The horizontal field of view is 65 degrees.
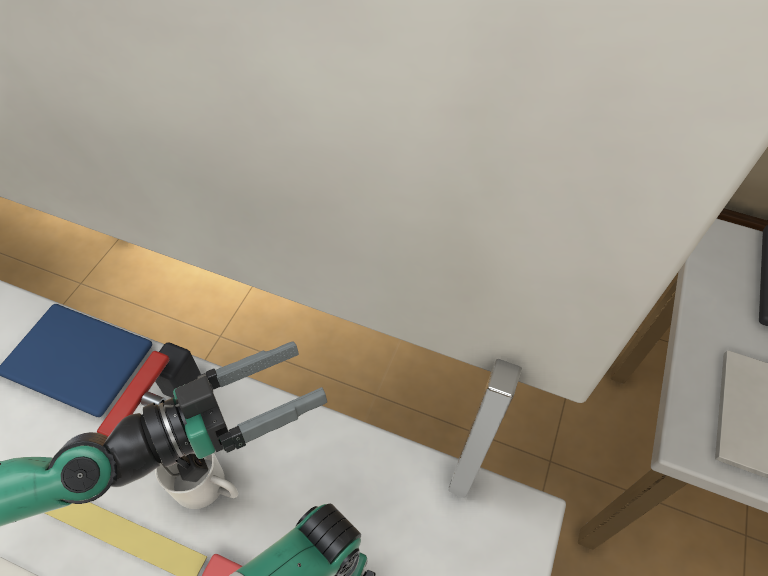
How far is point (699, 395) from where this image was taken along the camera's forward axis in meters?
1.238

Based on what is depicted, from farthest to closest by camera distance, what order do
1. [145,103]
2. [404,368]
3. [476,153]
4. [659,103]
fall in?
[404,368]
[145,103]
[476,153]
[659,103]

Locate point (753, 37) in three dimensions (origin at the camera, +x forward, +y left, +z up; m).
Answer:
(0.325, -0.199, 0.135)

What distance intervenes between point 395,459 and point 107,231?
1.853 ft

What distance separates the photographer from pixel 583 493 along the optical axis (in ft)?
6.144

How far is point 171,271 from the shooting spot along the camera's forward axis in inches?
91.21

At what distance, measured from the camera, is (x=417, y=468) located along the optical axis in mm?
995

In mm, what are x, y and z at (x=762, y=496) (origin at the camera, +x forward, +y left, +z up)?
(1123, -704, -388)

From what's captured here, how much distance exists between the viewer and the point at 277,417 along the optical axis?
64.7cm

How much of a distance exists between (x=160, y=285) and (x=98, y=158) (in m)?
1.702

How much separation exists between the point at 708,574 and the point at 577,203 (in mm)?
1758

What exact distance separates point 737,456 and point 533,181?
3.189 ft

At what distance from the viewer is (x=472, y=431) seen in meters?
0.753

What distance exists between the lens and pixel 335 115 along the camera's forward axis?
1.586ft

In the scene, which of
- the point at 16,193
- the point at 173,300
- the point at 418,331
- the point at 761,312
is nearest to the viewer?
the point at 418,331

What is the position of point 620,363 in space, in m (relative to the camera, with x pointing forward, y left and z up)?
(2.020, -0.791, -0.253)

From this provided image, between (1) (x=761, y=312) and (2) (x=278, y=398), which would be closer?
(2) (x=278, y=398)

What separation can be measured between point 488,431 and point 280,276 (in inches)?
12.33

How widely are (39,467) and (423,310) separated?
1.370 ft

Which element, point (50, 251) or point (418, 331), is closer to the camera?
point (418, 331)

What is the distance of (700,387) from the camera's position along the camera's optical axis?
4.095ft

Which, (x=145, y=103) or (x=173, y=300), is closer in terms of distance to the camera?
(x=145, y=103)

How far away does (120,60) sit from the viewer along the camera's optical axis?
52.9 cm
